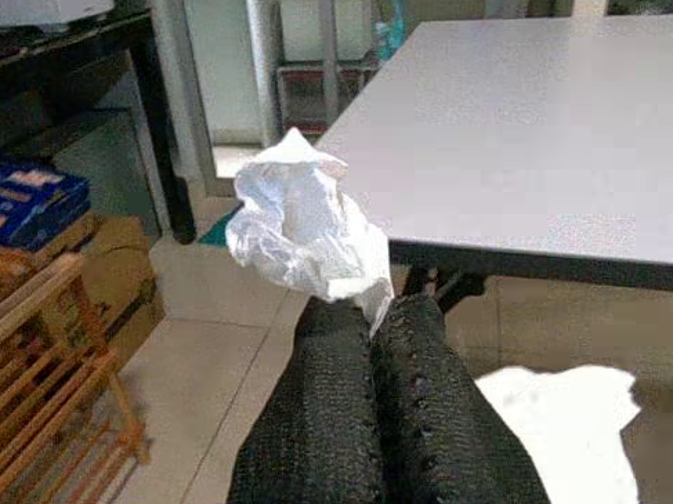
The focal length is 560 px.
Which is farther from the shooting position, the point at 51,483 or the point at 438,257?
the point at 51,483

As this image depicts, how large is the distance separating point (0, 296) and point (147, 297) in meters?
0.541

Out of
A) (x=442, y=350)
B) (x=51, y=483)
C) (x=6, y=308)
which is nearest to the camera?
(x=442, y=350)

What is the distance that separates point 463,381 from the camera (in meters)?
0.070

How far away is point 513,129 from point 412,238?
0.706ft

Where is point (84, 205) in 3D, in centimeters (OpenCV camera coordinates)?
(-51.5, -9.6, 113.9)

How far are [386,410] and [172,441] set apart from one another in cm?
110.1

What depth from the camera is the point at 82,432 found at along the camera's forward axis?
105.8 centimetres

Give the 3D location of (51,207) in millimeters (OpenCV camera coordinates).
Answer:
(-531, -82, 1036)

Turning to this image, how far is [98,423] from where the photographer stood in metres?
1.085

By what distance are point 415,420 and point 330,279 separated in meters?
0.033

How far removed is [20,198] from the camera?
1.008m

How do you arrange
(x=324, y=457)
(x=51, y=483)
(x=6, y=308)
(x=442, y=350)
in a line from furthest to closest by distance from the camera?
(x=51, y=483), (x=6, y=308), (x=442, y=350), (x=324, y=457)

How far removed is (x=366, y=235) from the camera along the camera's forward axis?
97mm

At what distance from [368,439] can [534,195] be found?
1.170ft

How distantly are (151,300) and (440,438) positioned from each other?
1.350 m

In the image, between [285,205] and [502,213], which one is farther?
[502,213]

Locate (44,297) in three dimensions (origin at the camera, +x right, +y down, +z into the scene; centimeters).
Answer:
(-40.1, 6.3, 75.9)

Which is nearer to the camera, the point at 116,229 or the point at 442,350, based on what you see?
the point at 442,350

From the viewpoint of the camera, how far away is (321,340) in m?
0.075

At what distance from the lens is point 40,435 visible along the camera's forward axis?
0.768 m

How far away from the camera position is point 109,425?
1.074 metres

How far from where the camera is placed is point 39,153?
1.282 meters
